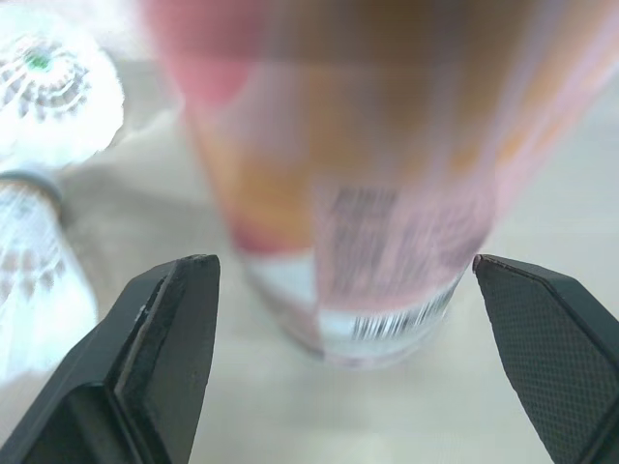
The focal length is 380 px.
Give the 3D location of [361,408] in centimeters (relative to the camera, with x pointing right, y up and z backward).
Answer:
(1.2, -4.3, -9.2)

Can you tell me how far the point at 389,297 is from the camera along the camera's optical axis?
3.10 inches

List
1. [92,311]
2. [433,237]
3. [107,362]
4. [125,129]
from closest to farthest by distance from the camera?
[107,362]
[433,237]
[92,311]
[125,129]

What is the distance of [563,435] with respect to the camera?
69mm

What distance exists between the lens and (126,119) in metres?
0.16

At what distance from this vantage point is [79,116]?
162mm

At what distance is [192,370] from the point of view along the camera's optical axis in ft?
0.25

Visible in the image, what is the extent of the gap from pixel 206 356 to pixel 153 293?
0.072ft

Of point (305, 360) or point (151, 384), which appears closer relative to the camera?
point (151, 384)

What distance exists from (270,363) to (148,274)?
0.04m

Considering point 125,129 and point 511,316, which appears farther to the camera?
point 125,129

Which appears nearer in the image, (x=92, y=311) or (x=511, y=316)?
(x=511, y=316)

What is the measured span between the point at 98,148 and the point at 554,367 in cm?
17.1

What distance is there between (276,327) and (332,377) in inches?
0.76

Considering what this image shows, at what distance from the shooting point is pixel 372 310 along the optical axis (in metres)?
0.08

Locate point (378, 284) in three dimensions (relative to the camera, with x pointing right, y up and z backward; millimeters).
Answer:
(14, -10, -77)

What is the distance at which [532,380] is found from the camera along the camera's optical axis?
0.08m

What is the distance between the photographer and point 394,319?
0.09 metres

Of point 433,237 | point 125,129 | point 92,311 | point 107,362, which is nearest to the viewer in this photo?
point 107,362

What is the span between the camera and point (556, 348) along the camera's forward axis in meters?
0.07

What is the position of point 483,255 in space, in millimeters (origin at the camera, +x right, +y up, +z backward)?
(40, -5, -88)

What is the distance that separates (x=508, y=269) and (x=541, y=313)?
13 mm
